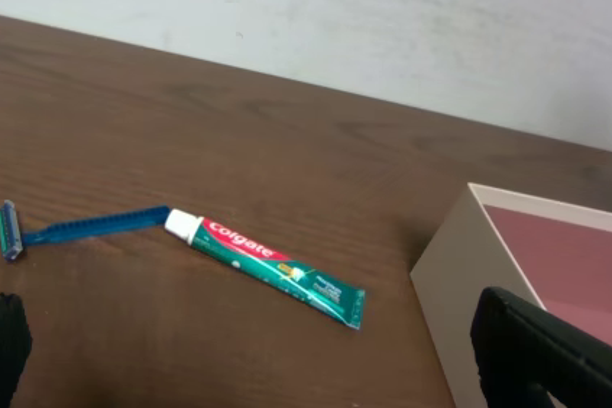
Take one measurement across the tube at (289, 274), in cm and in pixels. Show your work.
Actual size ≈ 14.6 cm
Opposite edges: (169, 215), (362, 311)
Size in the image = sqrt((362 - 169)^2 + (311 - 215)^2) = 216 px
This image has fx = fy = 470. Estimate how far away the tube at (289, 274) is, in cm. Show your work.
Depth = focal length * actual size / size in the image = 470 * 14.6 / 216 = 31.8 cm
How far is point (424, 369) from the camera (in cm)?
29.4
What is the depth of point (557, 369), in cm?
7.1
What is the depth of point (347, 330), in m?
0.306
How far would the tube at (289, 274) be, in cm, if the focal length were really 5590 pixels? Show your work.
Depth = focal length * actual size / size in the image = 5590 * 14.6 / 216 = 377.8 cm
